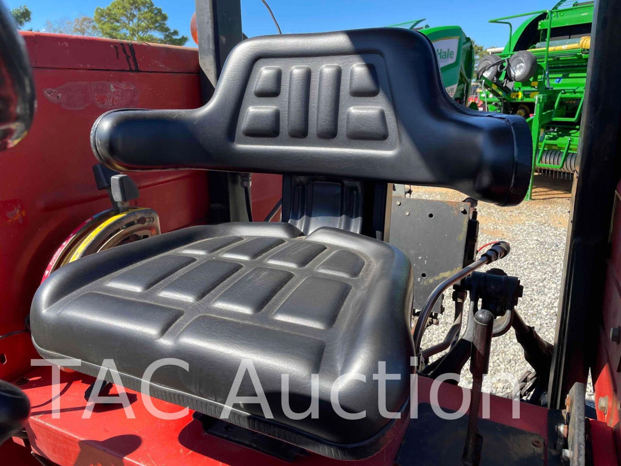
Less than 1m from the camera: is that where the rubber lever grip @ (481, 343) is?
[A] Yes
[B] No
A
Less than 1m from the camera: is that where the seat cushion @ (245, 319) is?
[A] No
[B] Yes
B
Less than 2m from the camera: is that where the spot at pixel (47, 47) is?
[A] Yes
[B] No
A
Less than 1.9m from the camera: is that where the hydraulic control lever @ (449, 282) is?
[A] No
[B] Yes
B
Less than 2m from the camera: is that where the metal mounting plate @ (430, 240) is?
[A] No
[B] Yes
B
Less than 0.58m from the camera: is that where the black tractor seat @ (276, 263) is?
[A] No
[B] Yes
A
